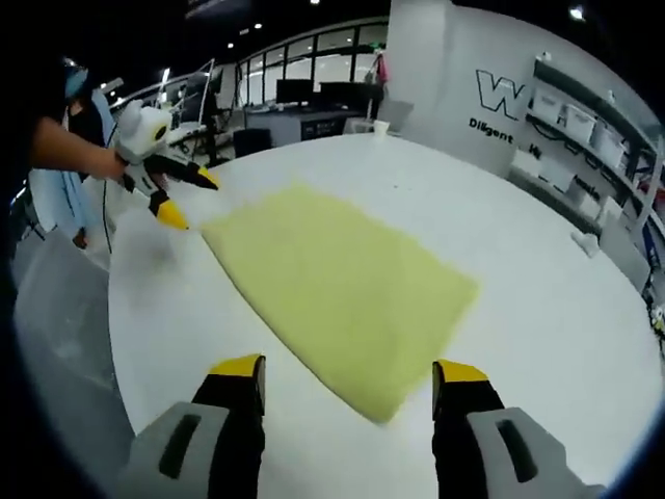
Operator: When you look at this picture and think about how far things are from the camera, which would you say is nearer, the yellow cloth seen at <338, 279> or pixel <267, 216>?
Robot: yellow cloth seen at <338, 279>
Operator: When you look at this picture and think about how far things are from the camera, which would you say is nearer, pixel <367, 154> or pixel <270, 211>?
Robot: pixel <270, 211>
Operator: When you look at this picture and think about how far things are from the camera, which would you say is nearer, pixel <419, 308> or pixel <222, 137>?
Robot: pixel <419, 308>
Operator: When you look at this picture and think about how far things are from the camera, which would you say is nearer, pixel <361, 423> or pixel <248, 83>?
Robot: pixel <361, 423>
